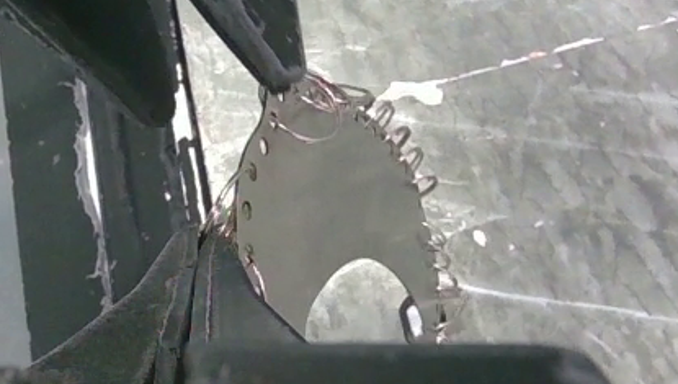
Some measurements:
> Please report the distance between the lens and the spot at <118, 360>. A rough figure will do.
8cm
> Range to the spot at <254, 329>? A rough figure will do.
9cm
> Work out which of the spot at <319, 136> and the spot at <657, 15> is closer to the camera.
the spot at <319, 136>
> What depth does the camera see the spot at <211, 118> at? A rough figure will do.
40cm
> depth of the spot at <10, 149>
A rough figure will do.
41cm
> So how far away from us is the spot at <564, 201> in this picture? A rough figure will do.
37cm
